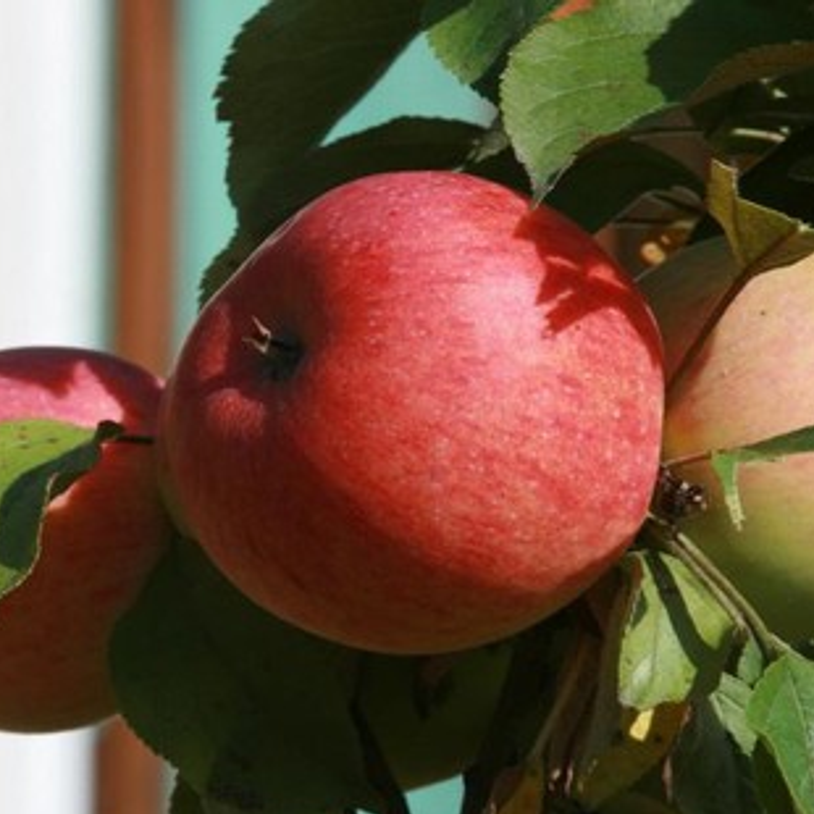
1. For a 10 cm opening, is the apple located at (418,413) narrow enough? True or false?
True.
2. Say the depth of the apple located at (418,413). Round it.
64 cm.
